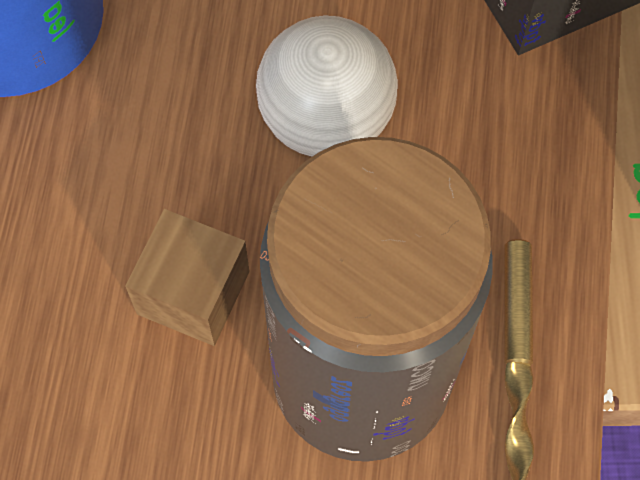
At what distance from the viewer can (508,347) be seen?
1.640 ft

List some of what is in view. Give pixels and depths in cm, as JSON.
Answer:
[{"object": "jar", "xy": [372, 293], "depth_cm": 36.0}, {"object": "ball", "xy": [326, 84], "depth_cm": 49.1}]

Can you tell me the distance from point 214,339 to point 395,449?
0.083 metres

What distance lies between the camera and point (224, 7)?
0.566 metres

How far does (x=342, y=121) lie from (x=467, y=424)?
12.6 centimetres

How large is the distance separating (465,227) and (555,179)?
179 millimetres

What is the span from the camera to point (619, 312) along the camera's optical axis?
0.515 m

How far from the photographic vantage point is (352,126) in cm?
49.9

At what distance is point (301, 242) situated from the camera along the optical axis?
1.200ft

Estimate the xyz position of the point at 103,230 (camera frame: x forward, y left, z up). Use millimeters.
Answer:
(527, 88, 4)

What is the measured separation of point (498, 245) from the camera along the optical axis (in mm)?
525

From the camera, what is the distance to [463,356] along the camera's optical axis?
1.366 feet

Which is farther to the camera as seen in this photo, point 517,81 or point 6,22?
point 517,81

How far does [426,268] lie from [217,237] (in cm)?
14.4

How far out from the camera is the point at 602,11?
1.824 feet

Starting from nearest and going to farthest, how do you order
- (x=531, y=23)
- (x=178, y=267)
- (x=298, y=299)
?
(x=298, y=299)
(x=178, y=267)
(x=531, y=23)

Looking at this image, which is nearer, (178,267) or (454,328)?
(454,328)

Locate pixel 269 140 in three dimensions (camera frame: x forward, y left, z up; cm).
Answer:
(54.2, 2.1, 4.2)
